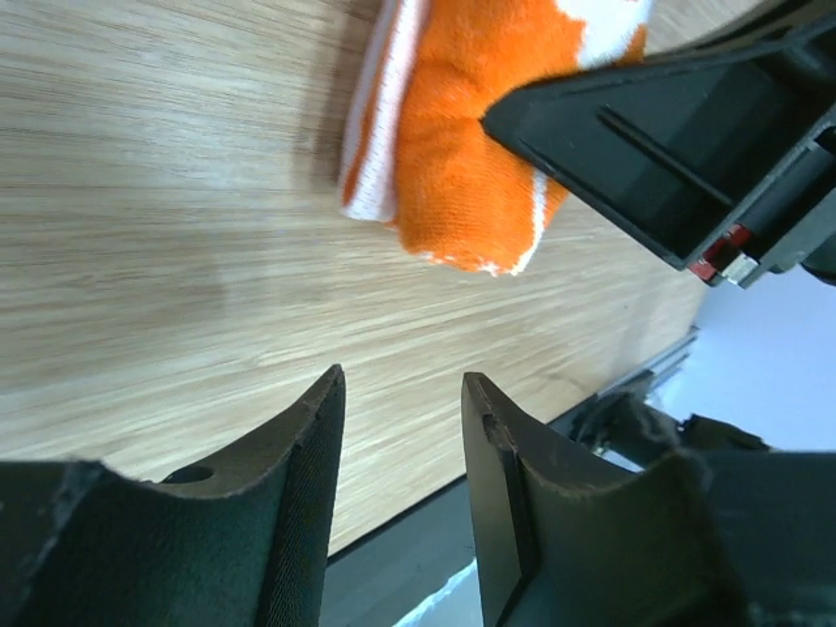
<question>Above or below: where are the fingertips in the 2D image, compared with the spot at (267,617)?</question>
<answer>Above</answer>
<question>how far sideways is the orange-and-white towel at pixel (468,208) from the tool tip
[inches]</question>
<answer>right 0.7</answer>
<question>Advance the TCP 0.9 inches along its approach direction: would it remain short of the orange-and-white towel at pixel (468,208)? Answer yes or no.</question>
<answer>Yes</answer>
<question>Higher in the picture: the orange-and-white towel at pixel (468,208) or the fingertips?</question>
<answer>The orange-and-white towel at pixel (468,208)</answer>
